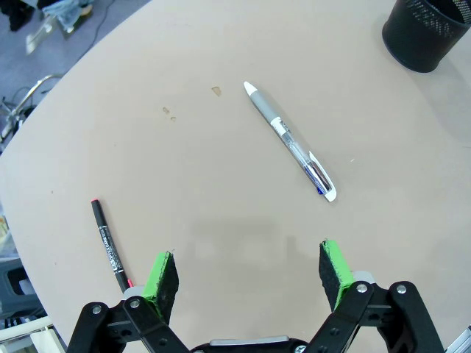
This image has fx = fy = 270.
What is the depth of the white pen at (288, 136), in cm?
26.1
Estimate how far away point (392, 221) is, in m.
0.225
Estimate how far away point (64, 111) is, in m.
0.302
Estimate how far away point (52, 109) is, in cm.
30.7
